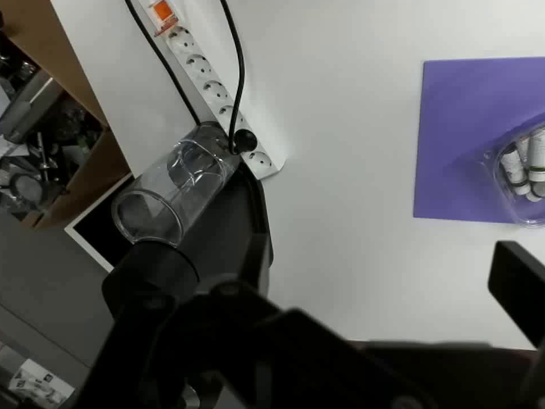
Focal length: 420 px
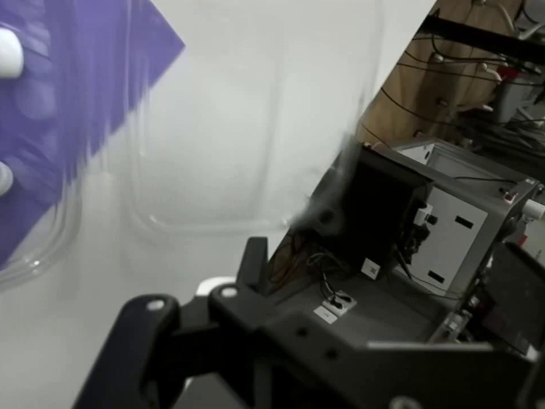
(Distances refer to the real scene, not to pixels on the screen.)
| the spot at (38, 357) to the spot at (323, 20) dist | 37.7 cm |
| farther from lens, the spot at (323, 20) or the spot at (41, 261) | the spot at (323, 20) |
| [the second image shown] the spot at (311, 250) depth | 151.6 cm |
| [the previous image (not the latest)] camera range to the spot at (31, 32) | 124.1 cm |
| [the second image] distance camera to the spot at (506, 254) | 14.2 cm |
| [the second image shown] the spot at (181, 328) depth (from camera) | 11.1 cm |
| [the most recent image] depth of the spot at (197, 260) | 42.6 cm |
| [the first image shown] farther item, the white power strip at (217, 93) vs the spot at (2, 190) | the spot at (2, 190) |
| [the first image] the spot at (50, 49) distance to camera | 125.4 cm |
